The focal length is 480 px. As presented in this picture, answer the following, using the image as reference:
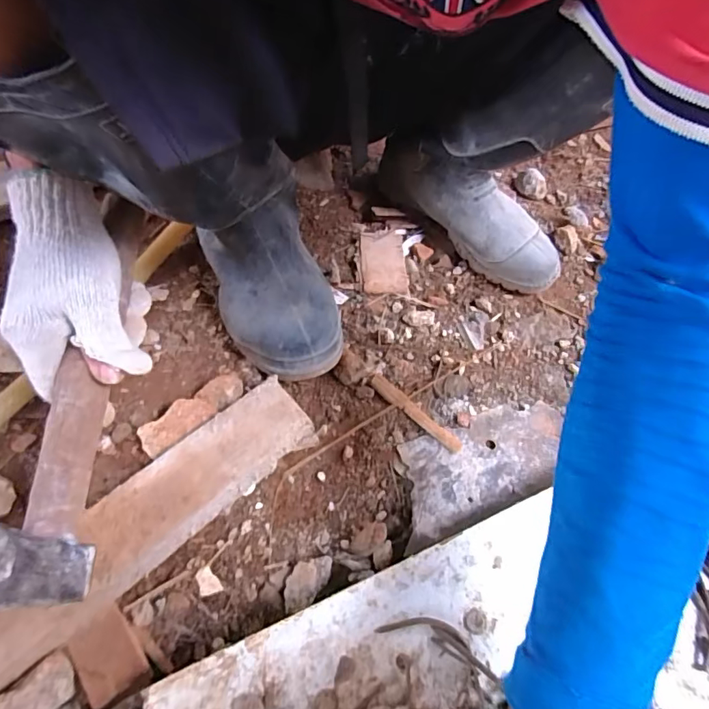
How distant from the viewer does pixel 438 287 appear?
52.4 centimetres

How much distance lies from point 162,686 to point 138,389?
0.23m

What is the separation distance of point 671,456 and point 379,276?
13.74 inches

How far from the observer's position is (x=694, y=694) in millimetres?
292

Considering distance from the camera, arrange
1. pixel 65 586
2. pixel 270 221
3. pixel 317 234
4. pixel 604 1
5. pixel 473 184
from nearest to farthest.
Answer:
pixel 604 1, pixel 65 586, pixel 270 221, pixel 473 184, pixel 317 234

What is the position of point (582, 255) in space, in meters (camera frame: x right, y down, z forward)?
(0.281, -0.124, 0.571)

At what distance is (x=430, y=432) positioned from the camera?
422mm

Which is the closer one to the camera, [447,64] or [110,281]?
[110,281]

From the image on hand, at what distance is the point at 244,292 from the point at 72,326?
5.85 inches

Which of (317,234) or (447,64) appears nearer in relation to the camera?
(447,64)

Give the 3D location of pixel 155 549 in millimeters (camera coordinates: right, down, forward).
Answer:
(-137, 134, 343)

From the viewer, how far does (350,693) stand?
0.966 ft

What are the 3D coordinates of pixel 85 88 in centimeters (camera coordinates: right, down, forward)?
(-11.4, -11.4, 19.9)

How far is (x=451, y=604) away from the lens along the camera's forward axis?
320 mm

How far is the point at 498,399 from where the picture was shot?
44.7 centimetres

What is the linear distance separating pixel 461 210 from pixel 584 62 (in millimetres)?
178

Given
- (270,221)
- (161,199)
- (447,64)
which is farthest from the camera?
(270,221)

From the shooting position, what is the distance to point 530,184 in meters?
0.59

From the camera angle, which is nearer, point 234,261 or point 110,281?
point 110,281

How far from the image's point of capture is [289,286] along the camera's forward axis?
430mm

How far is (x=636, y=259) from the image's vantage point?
22.5 cm

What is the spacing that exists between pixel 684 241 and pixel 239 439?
31.7cm

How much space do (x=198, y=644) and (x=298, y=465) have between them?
0.456 ft
